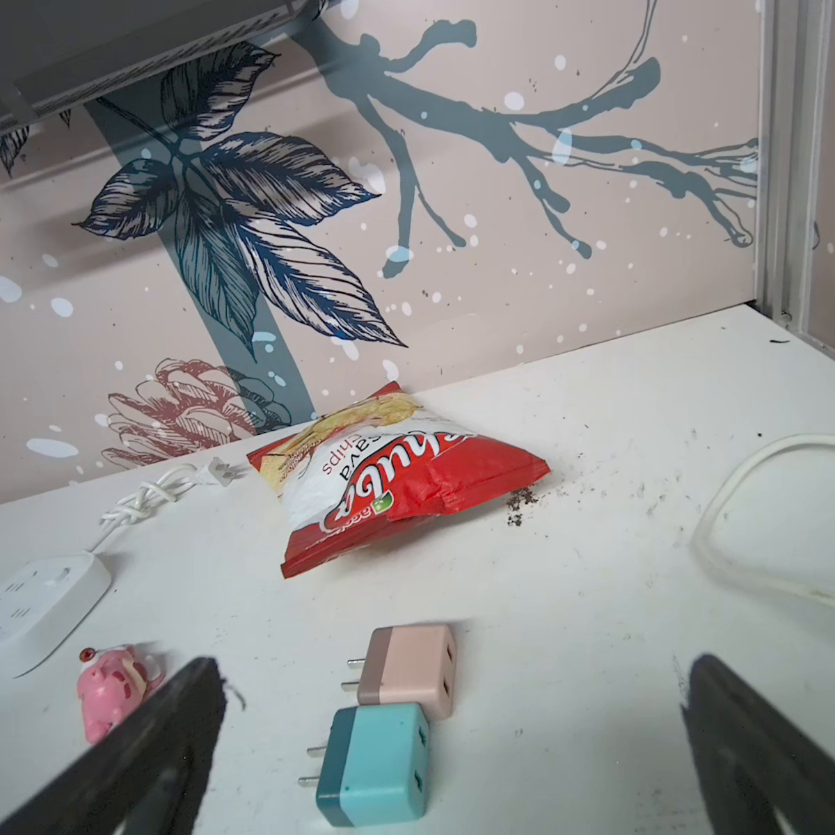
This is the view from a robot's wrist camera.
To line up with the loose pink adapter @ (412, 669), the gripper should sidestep left.
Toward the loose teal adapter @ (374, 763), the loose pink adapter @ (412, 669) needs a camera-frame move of 15 mm to the left, 23 mm down and 33 mm back.
